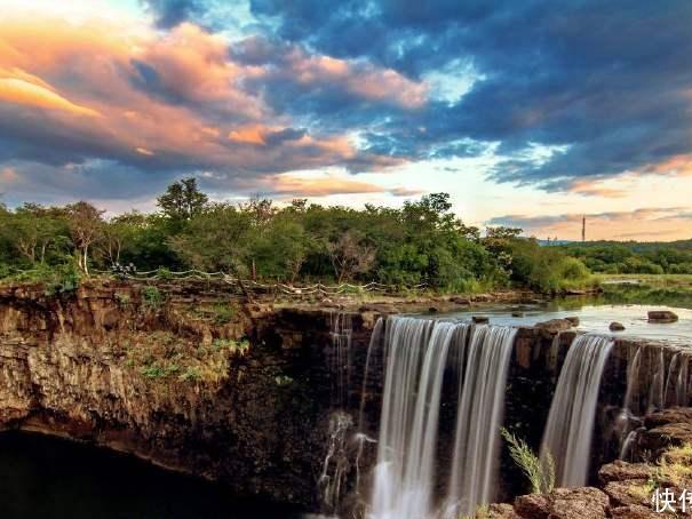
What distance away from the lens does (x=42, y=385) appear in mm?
20690

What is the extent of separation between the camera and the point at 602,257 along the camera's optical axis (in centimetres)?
6344

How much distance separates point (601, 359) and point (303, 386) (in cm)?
1064

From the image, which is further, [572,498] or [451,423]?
[451,423]

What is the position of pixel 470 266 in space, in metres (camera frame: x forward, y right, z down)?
(30.17, 8.15, 0.48)

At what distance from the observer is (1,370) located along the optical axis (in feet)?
69.0

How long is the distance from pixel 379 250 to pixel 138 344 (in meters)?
13.3

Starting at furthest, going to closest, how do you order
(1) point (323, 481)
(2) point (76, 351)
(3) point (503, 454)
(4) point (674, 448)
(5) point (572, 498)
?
1. (2) point (76, 351)
2. (1) point (323, 481)
3. (3) point (503, 454)
4. (4) point (674, 448)
5. (5) point (572, 498)

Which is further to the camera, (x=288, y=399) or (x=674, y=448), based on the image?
(x=288, y=399)

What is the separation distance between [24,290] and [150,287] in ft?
17.5

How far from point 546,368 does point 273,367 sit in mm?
10095

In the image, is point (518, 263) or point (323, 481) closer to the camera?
point (323, 481)

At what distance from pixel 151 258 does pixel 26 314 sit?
8503mm

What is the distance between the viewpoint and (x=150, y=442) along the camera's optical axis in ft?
62.2

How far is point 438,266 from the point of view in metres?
27.3

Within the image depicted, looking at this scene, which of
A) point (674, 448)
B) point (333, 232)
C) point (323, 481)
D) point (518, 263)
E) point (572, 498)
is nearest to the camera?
point (572, 498)

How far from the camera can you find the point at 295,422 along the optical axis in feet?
57.6

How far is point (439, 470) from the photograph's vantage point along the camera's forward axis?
14.7m

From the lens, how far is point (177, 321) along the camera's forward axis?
63.7ft

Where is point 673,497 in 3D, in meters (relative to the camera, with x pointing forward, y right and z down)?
(4.39, 3.17, 2.31)

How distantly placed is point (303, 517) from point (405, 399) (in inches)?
199

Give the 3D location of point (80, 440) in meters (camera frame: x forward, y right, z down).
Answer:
(20.41, -11.14, 7.64)

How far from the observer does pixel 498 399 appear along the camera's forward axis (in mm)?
13407
